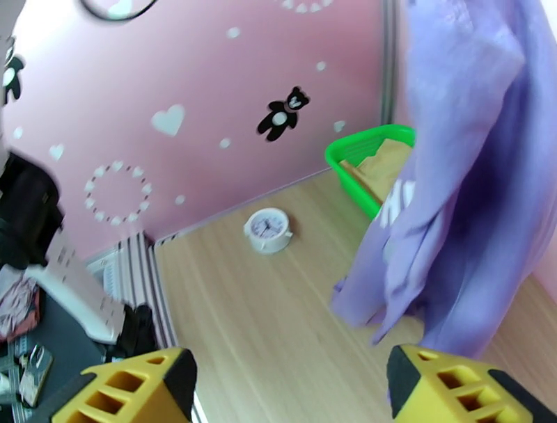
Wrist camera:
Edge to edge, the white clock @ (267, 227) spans 8.5cm.
